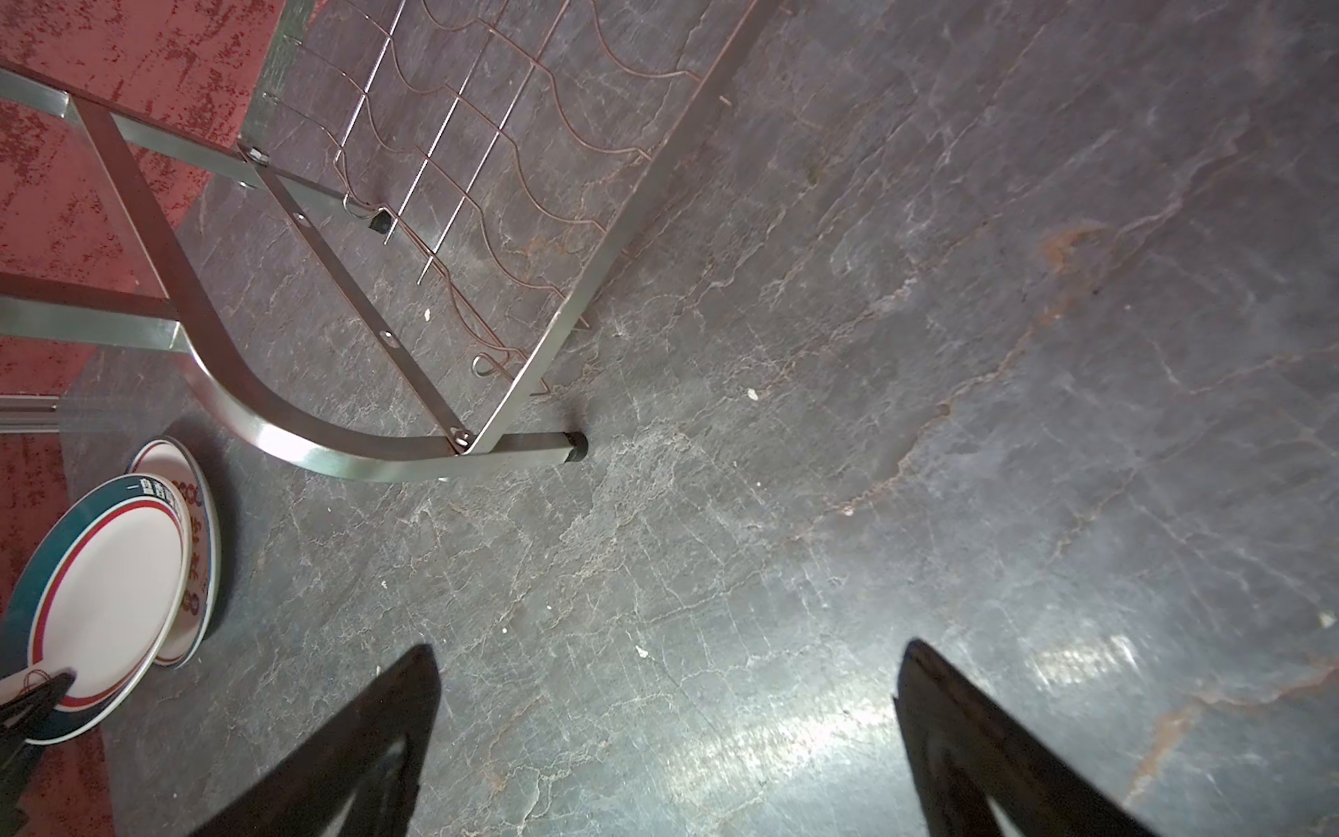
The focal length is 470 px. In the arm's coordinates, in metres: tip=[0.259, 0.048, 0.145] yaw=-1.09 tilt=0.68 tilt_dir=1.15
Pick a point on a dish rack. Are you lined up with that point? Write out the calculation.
Dish rack: pixel (118, 318)
Spot straight below the gripper: (797, 543)
Gap right in the picture ~ -0.168 m
Gap up in the picture ~ 0.078 m
Picture right, in the arm's axes = (cos(yaw), sin(yaw)) = (cos(-1.09), sin(-1.09)) = (0.462, -0.887)
Picture up, in the arm's axes = (-sin(yaw), cos(yaw)) = (0.887, 0.462)
Move = gap right * picture right + gap up * picture up = -0.168 * (0.462, -0.887) + 0.078 * (0.887, 0.462) = (-0.008, 0.185) m
Goal = tip + move = (0.259, 0.048) + (-0.008, 0.185) = (0.251, 0.233) m
Distance to move = sqrt((-0.008)**2 + 0.185**2) = 0.185 m
Lined up (within 0.02 m)? 0.185 >= 0.02, so no
